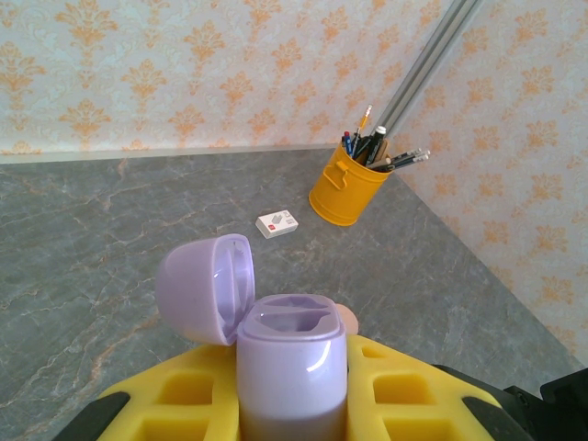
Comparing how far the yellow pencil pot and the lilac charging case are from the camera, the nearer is the lilac charging case.
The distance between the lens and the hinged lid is 63 mm.
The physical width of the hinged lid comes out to 19 mm.
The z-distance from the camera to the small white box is 504 mm.
